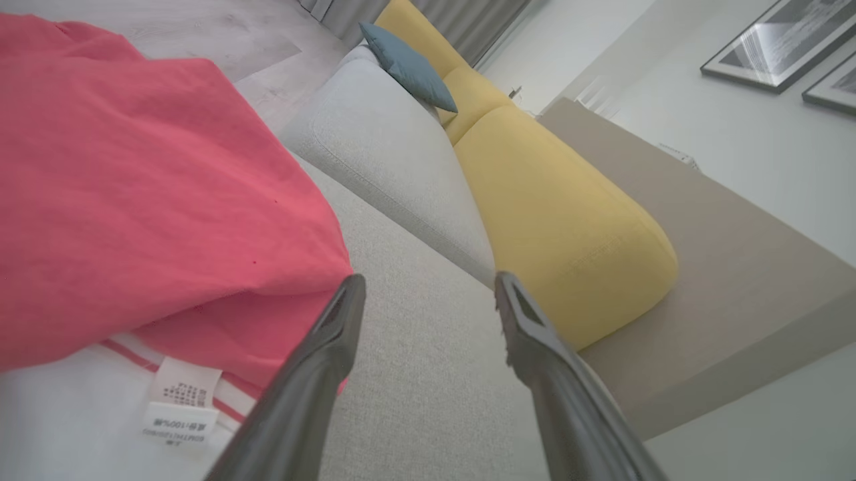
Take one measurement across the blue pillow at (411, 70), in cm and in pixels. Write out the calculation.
Real size ≈ 65.8 cm
Endpoints: (361, 22), (456, 113)
Size in pixels = √((456 − 361)² + (113 − 22)²) = 132 px
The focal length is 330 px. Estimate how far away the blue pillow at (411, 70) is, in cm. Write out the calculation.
Depth = focal length × real size ÷ size in pixels = 330 × 65.8 ÷ 132 = 164.5 cm
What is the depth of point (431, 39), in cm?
246.3
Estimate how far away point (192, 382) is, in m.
0.140
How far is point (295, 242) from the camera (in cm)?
18.0
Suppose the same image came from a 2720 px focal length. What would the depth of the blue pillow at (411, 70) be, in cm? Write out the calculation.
Depth = focal length × real size ÷ size in pixels = 2720 × 65.8 ÷ 132 = 1355.9 cm
